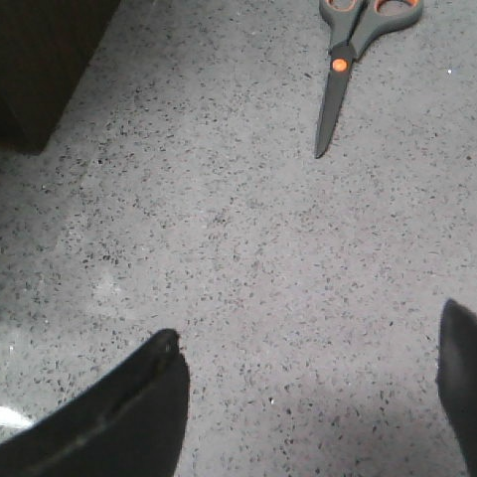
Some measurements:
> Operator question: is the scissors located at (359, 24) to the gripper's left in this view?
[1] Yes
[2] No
[2] No
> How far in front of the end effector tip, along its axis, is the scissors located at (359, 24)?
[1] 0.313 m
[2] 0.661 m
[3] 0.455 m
[1] 0.313 m
